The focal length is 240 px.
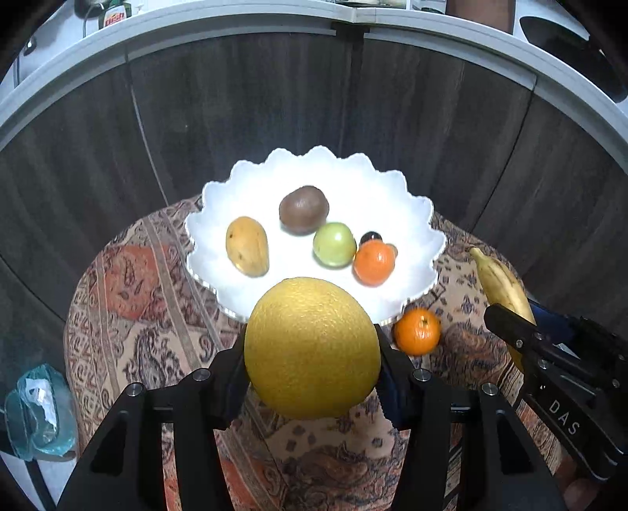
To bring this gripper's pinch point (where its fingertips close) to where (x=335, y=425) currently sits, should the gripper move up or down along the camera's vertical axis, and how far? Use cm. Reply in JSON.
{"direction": "down", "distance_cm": 10.4}

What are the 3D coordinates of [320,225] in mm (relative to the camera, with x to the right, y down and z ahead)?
(10, -50, 290)

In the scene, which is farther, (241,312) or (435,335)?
(435,335)

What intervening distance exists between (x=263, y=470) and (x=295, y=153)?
56.7 cm

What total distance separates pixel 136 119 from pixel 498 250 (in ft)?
2.193

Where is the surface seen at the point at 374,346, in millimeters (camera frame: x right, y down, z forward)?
(23, 29, 83)

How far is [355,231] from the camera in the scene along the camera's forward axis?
31.5 cm

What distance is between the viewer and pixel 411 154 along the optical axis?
0.420 meters

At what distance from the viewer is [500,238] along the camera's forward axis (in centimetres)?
34.0

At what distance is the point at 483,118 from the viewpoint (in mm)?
257

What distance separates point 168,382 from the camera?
7.35 inches

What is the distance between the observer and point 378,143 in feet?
1.557

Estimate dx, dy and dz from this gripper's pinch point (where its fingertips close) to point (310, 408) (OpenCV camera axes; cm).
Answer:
(0.0, 1.4, -5.8)

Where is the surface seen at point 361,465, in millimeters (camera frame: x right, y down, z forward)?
(43, 171, 152)

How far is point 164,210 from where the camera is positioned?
345 millimetres

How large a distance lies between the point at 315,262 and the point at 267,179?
0.476 feet

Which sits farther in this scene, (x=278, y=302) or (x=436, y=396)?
(x=278, y=302)

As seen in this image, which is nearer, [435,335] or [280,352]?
[280,352]

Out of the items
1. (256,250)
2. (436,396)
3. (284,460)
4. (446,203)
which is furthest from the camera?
(446,203)

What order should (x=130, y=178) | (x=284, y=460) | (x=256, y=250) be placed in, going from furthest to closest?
1. (x=130, y=178)
2. (x=256, y=250)
3. (x=284, y=460)

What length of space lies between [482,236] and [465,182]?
0.109 metres

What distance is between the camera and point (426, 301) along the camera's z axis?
0.837 feet

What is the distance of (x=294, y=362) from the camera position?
0.073 meters

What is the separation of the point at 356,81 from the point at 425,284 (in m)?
0.480

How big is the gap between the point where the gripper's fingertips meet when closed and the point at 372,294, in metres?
0.140

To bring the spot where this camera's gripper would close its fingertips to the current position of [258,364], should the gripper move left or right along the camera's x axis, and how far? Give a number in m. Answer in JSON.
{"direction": "left", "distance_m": 0.018}

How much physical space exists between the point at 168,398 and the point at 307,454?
156mm
